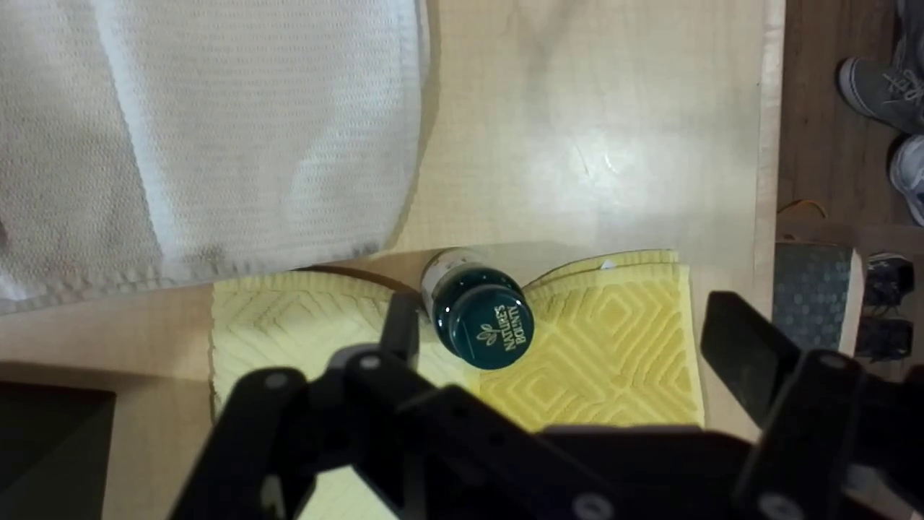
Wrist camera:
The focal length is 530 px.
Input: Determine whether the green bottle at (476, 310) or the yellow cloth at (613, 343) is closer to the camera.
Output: green bottle
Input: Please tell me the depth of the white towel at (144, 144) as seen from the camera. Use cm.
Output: 28.8
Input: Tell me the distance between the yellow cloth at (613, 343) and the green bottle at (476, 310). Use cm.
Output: 15.9
